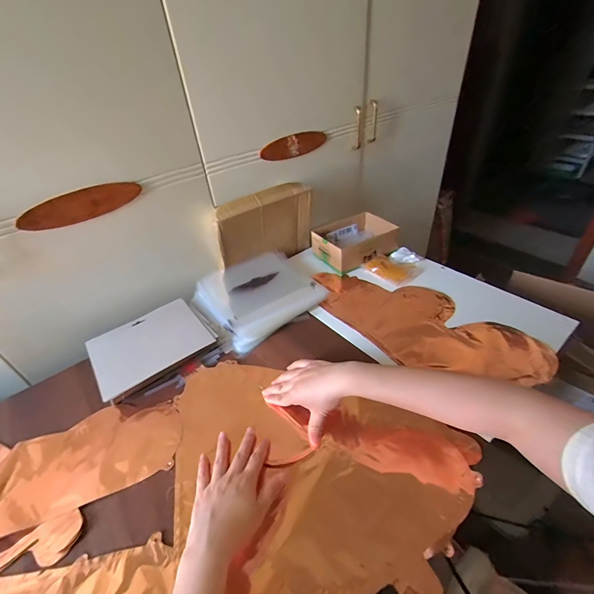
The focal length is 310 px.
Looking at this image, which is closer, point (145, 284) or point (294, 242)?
point (145, 284)

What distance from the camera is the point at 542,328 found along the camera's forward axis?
67.5 centimetres

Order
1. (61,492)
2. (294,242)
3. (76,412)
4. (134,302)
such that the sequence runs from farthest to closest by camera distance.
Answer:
(294,242)
(134,302)
(76,412)
(61,492)

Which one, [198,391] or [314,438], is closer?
[314,438]

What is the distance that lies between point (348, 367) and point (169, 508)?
0.954 ft

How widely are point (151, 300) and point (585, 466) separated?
2.330 ft

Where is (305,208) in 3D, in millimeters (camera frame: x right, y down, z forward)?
(21, -217, 774)

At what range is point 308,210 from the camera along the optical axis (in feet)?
2.561

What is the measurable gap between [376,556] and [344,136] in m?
0.900

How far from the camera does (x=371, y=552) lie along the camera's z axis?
351mm

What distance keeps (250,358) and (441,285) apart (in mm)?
509

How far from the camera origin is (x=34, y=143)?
76.8 cm

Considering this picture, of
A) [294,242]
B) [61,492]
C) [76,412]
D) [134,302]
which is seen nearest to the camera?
[61,492]

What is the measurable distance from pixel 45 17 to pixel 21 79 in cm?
13.8

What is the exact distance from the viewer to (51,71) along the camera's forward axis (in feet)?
2.315

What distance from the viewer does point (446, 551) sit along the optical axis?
356mm

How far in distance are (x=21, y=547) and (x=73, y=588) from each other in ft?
0.330

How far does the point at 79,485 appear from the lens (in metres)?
0.431

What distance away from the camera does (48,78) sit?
0.712 m

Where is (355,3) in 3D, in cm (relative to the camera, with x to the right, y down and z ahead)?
(13.0, -65.6, 70.2)

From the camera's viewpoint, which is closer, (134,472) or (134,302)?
(134,472)

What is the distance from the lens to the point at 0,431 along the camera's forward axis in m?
0.508

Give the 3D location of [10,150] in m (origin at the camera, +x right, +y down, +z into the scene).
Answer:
(-0.689, -0.351, 0.756)
